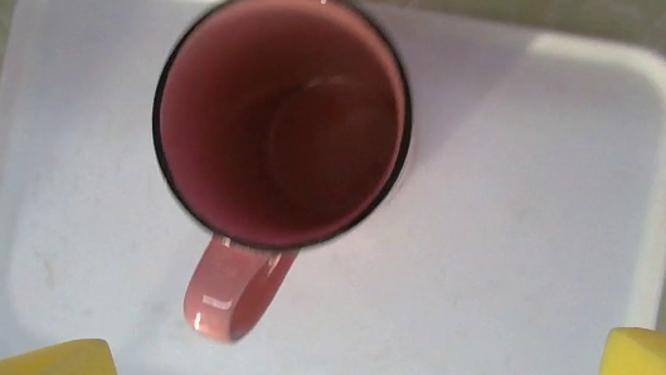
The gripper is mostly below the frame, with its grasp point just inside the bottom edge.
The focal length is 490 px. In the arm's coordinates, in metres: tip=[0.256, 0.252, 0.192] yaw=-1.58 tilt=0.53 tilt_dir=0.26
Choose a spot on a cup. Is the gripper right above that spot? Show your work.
Cup: pixel (282, 113)
Spot straight below the gripper: (407, 256)
Offset right in the picture: about -0.066 m
Offset up in the picture: about 0.079 m
Picture right, in the arm's axes = (cos(yaw), sin(yaw)) = (cos(-1.58), sin(-1.58)) = (-0.009, -1.000)
Picture up, in the arm's axes = (-sin(yaw), cos(yaw)) = (1.000, -0.009)
Move = offset right * picture right + offset up * picture up = -0.066 * (-0.009, -1.000) + 0.079 * (1.000, -0.009) = (0.080, 0.065) m
Target = tip + move = (0.256, 0.252) + (0.080, 0.065) = (0.336, 0.317) m
Distance to move = sqrt(0.080^2 + 0.065^2) = 0.103 m
Lined up (within 0.02 m)? 0.103 >= 0.02, so no
